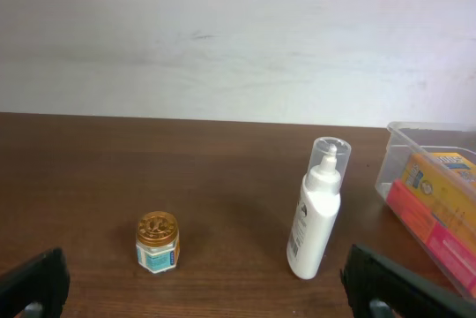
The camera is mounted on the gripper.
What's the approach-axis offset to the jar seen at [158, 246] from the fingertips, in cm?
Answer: 13
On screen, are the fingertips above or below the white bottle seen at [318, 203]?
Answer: below
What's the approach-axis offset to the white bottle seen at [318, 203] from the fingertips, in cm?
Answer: 13
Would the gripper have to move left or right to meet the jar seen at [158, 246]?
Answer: left
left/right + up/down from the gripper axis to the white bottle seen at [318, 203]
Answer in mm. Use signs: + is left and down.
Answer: (-92, 65)
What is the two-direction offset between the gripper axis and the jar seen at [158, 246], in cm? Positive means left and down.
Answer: (5, 12)
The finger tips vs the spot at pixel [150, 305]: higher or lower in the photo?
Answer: higher
